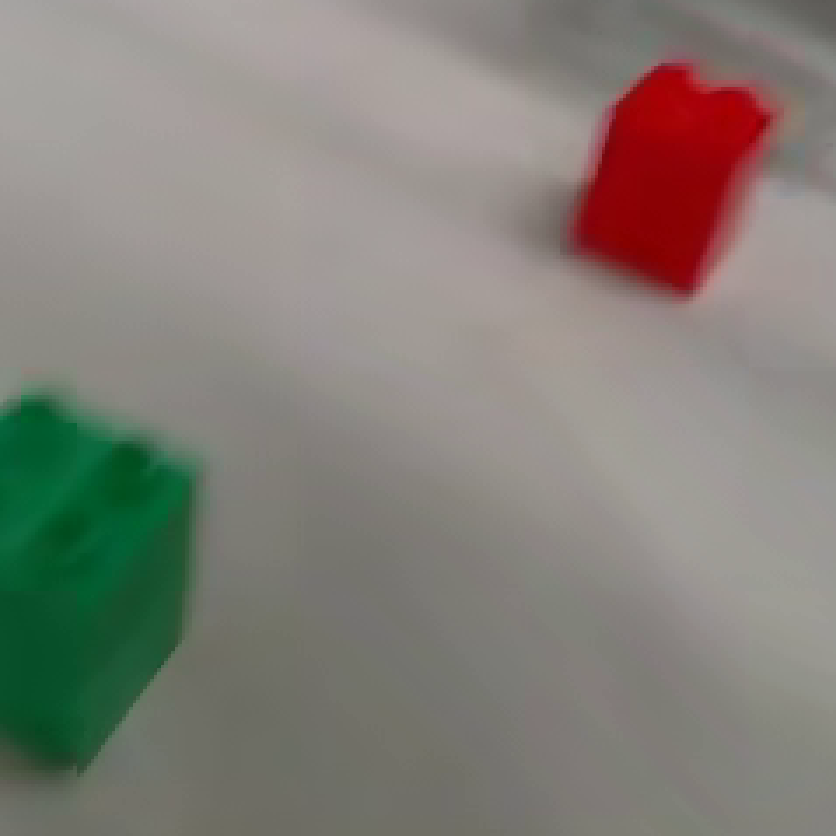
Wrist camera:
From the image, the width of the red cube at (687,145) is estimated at 3.3 centimetres.
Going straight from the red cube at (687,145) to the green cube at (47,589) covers 17.5 centimetres.
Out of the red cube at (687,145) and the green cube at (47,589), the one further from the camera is the red cube.
